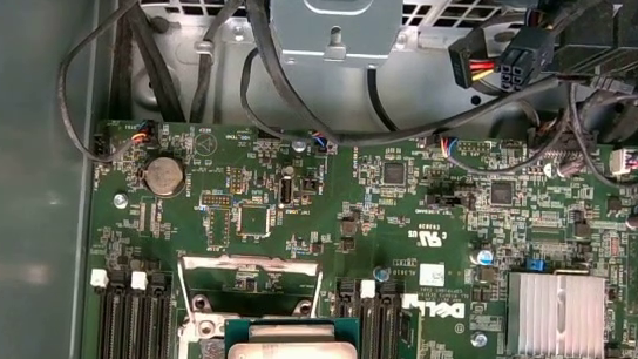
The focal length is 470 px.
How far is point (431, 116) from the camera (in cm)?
26.5
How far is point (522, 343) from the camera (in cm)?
23.2
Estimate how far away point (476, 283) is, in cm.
24.6
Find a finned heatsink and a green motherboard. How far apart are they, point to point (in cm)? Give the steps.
Finned heatsink: pixel (556, 310), depth ≈ 23.3 cm
Green motherboard: pixel (389, 216), depth ≈ 24.8 cm
Difference across the image ≈ 9.4 cm
Depth difference = 24.8 - 23.3 = 1.5 cm
Total distance = √(difference across the image² + depth difference²) = √(9.4² + 1.5²) = 9.5 cm
